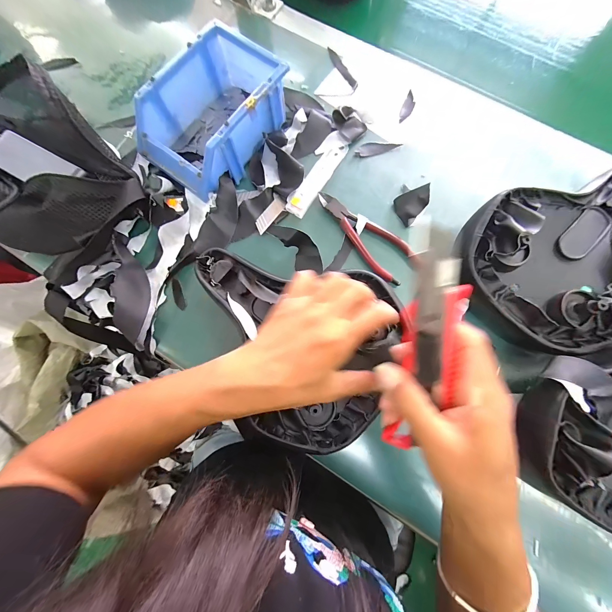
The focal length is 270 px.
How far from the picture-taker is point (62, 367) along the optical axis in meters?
0.67

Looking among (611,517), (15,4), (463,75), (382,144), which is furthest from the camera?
(15,4)

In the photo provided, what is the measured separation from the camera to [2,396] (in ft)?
2.45

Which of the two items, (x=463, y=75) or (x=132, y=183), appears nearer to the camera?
(x=132, y=183)

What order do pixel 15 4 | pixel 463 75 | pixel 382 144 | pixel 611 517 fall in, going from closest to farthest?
pixel 611 517 → pixel 382 144 → pixel 463 75 → pixel 15 4

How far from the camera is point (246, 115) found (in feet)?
1.02

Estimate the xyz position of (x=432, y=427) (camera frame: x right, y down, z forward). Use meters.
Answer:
(0.076, 0.073, 0.161)

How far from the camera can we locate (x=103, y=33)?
0.54 metres

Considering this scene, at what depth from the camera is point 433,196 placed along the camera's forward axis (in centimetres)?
35.9

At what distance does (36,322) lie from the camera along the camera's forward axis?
605 millimetres

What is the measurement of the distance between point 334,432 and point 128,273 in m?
0.30

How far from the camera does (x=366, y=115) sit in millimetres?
376

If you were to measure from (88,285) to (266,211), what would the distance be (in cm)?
23.8

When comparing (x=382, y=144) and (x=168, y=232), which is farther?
(x=382, y=144)

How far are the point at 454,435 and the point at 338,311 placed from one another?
10.7 centimetres

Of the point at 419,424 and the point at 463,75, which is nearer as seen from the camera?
the point at 419,424

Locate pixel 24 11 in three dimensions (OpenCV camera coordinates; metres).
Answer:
(-0.740, -0.773, 0.705)

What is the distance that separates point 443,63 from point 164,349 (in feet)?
2.38

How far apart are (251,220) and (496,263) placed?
29.0 centimetres

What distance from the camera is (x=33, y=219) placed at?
31.2 centimetres

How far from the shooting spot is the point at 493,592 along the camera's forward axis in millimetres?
178

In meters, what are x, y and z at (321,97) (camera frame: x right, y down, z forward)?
(0.022, -0.304, 0.392)

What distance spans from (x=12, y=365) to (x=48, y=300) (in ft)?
1.81
